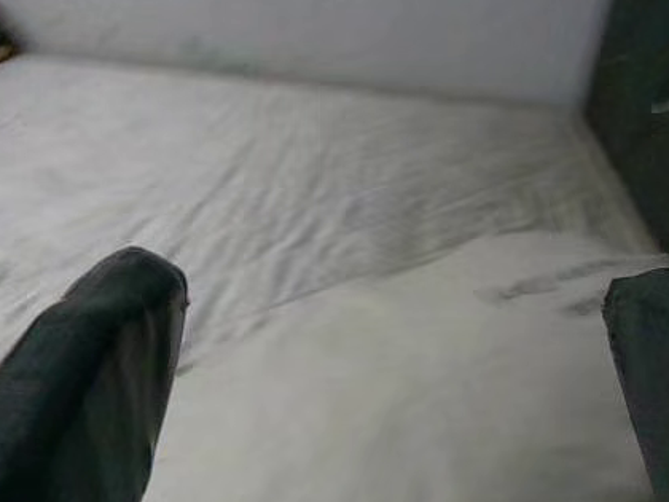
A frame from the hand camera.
Operator: In this picture, how far from the camera is the pillow near <410, 474>? No need to be exact. Answer in a sentence.
Robot: The range from the camera to the pillow near <410, 474> is 363 millimetres.
Operator: Estimate how far from the lens pixel <247, 258> is. No need to be exact. Tell me briefly.
Robot: Along the camera's viewing axis, pixel <247, 258> is 826 millimetres out.
Operator: From where this photo was taken, how far away is pixel <161, 294>? No need to be exact. Answer in a sentence.
Robot: Seen from the camera, pixel <161, 294> lies at a depth of 90 millimetres.
Operator: camera to pixel <405, 179> distance pls
No need to be exact. Tell me briefly.
Robot: The picture puts pixel <405, 179> at a depth of 1043 millimetres.
Operator: How far is pixel <234, 203> from me, looking through this camera? No need to be exact. Tell me briefly.
Robot: In camera coordinates, pixel <234, 203> has a depth of 948 millimetres.
